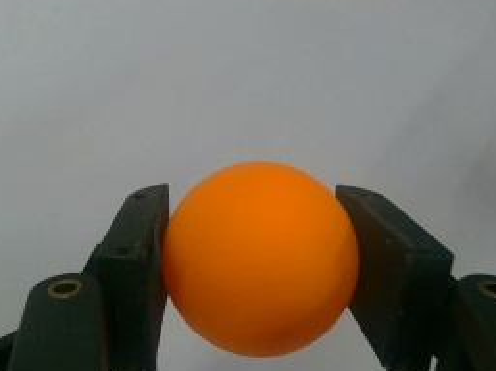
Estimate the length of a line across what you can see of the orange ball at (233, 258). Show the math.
Actual size: about 3.9 cm
Edges: (164, 258), (356, 258)
Size in the image = 356 - 164 = 192 px
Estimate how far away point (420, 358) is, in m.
0.078
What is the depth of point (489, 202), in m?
0.243
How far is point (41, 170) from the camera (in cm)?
20.9
